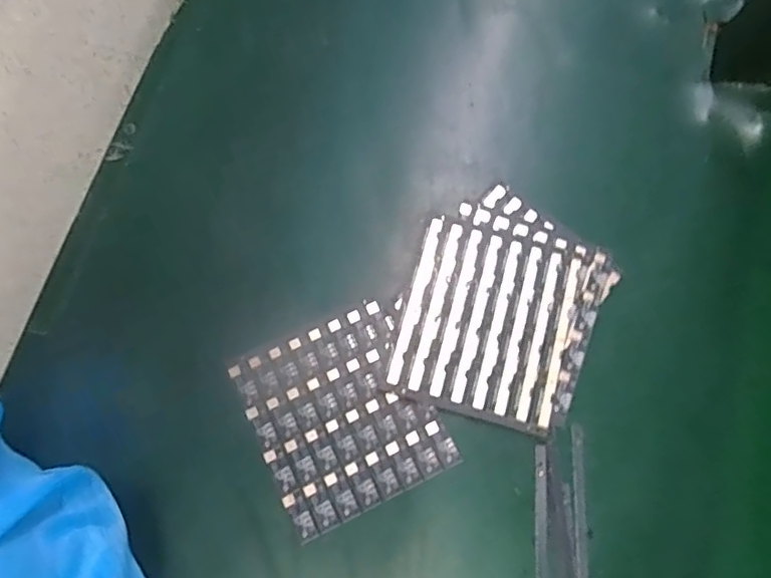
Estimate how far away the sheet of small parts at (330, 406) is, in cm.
33.1
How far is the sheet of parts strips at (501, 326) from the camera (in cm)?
34.6
